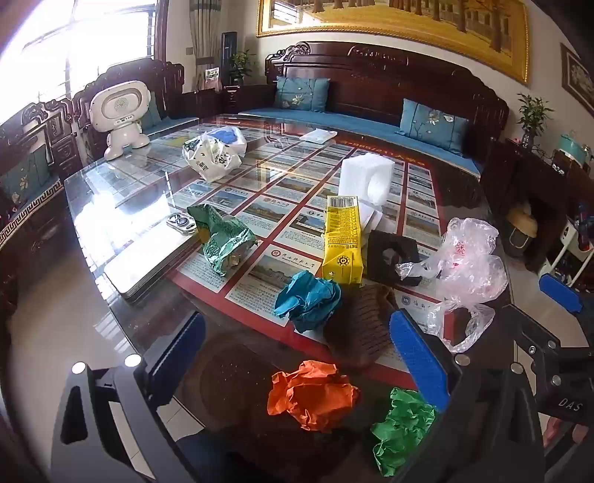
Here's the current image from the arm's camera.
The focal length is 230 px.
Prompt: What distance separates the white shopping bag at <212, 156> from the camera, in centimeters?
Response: Roughly 42.0 centimeters.

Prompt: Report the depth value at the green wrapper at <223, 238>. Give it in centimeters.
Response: Maybe 25.2 centimeters.

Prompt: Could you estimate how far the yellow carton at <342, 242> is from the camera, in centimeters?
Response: Roughly 21.9 centimeters.

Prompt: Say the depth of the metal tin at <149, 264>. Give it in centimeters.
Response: It's about 23.7 centimeters away.

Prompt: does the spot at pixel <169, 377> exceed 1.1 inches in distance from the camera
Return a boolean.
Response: True

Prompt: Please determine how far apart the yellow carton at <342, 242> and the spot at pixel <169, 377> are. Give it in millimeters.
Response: About 186 millimeters apart.

